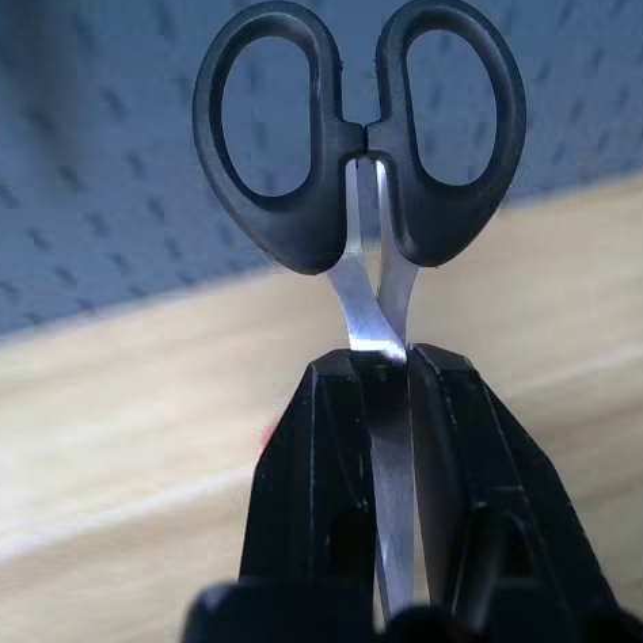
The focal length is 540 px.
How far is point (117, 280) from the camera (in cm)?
24.7
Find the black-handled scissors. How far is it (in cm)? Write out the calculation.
Position in the image: (305, 228)
Edge pixels: (206, 54), (485, 222)
Apparent size = √((485 − 206)² + (222 − 54)²) = 326 px
Actual size ≈ 6.1 cm
Depth = focal length × actual size / apparent size = 540 × 6.1 / 326 = 10.1 cm
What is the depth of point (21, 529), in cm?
21.4
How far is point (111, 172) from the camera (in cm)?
20.1
